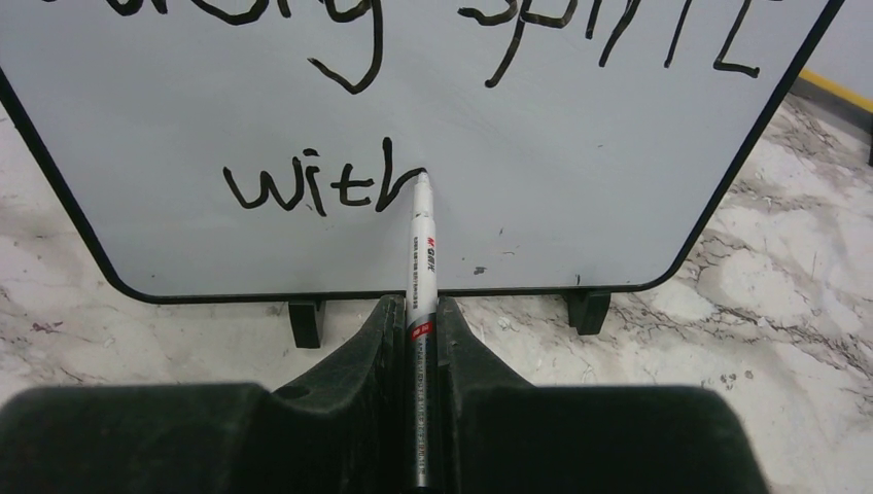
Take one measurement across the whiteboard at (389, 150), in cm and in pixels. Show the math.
Real size ≈ 29.7 cm
Opposite edges: (32, 150), (748, 150)
Size in pixels = 748 - 32 = 716 px
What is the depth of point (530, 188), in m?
0.20
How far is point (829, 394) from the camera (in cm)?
28.7
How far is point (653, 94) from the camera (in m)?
0.18
